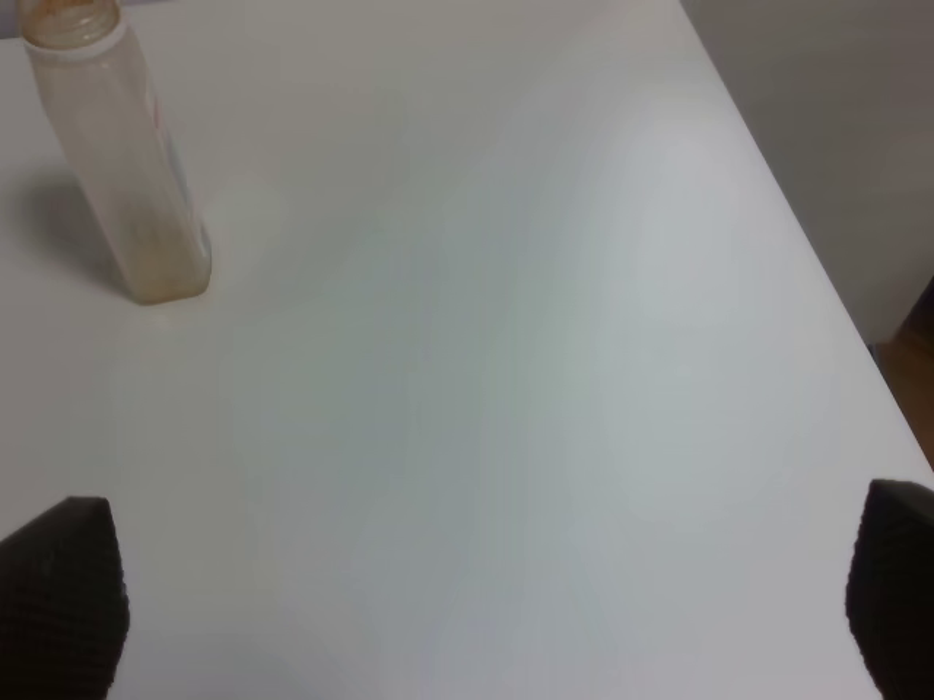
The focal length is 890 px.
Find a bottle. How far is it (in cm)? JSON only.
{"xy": [82, 47], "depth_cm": 35.3}
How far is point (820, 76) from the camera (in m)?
0.933
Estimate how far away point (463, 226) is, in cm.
50.6
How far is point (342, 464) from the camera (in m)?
0.405
